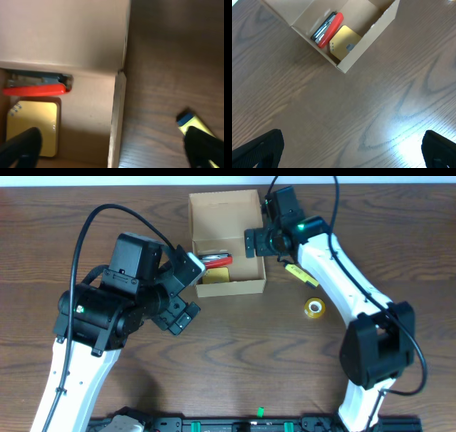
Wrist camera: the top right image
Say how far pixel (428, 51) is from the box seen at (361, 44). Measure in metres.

Roughly 0.180 metres in a straight line.

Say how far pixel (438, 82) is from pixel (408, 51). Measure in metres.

Roughly 0.103 metres in a straight line.

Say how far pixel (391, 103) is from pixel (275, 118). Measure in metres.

Roughly 0.317 metres in a straight line.

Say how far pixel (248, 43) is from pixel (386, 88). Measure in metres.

Roughly 0.421 metres in a straight line.

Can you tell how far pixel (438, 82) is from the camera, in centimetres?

Its depth is about 35.2 centimetres.

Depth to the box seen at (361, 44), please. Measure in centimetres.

Roughly 30.6 centimetres from the viewpoint.

